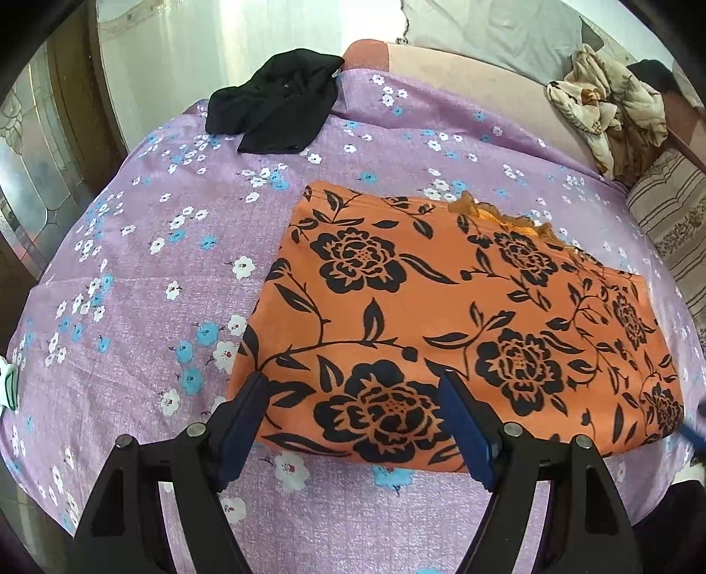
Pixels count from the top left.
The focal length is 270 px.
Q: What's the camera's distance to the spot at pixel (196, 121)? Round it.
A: ~18 in
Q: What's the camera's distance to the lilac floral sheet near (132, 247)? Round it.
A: ~10 in
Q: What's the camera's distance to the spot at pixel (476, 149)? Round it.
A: ~16 in
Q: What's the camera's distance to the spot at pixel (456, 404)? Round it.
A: ~4 in
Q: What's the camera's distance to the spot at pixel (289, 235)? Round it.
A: ~8 in
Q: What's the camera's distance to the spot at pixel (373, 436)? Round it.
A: ~5 in
